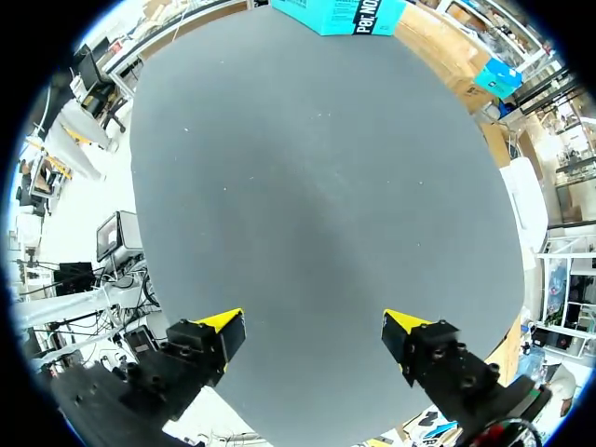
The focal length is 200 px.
How far away does the spot at pixel (465,154) sit from the point where this was shot (centimeters)? Roughly is fine. Tell me briefly.
Answer:
Roughly 26 centimeters.
Guess how far the spot at pixel (204,115) is from the lens. [centimeters] Roughly is fine. Tell me briefly.
Answer:
It's roughly 23 centimeters from the lens.
Find the distance between the spot at pixel (203,174) and the spot at pixel (204,115). [centimeters] Roughly is fine. Tell me briefly.
Answer:
That's roughly 11 centimeters.
Check whether the distance from the camera to the spot at pixel (203,174) is below 10 centimeters.
Answer:
No.
